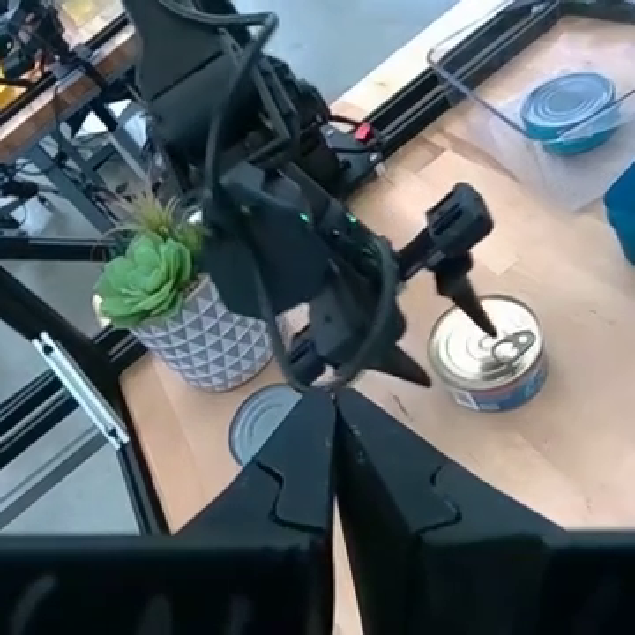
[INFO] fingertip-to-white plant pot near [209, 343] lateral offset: Left by 8 cm.
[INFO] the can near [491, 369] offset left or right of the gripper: Right by 14 cm.
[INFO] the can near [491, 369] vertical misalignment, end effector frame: Down by 13 cm.
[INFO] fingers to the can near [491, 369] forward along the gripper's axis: 29 cm.
